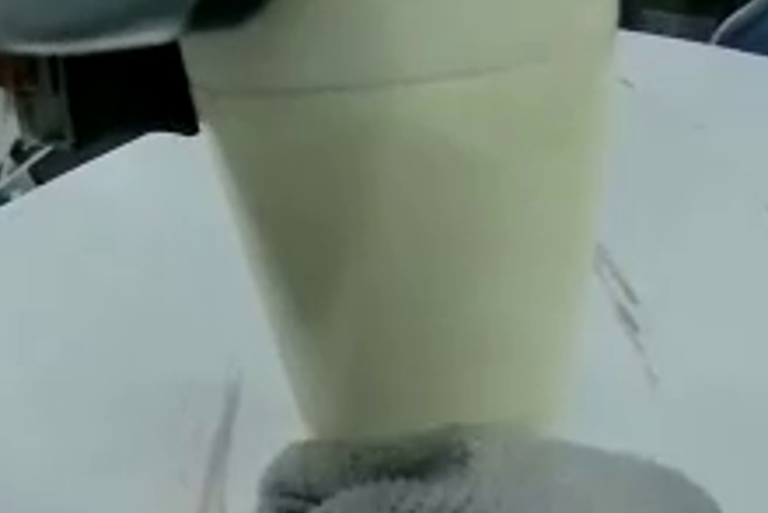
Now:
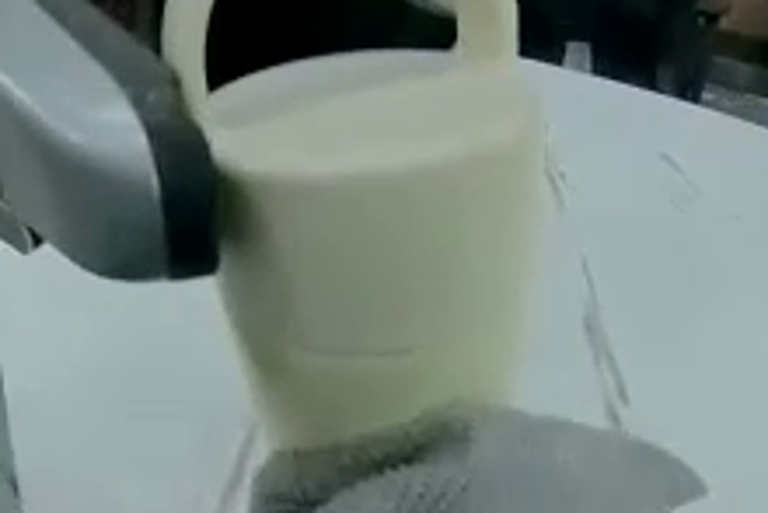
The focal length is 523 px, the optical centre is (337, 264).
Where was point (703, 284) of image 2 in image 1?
[688, 189]
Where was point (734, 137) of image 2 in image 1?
[689, 56]
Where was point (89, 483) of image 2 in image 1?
[54, 487]
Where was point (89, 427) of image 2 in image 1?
[48, 427]
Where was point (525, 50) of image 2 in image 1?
hidden
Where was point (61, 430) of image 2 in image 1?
[17, 435]
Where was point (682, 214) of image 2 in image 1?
[651, 129]
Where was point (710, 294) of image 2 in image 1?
[698, 197]
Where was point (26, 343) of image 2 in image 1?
out of view
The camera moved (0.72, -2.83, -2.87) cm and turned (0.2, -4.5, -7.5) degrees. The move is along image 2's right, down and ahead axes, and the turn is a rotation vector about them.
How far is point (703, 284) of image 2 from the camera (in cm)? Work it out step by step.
Match in image 1: (688, 189)
Lens distortion: too large to triangulate
Estimated depth ≈ 29.7 cm
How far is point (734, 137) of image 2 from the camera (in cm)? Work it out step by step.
Match in image 1: (689, 56)
Lens distortion: too large to triangulate
Estimated depth ≈ 45.2 cm
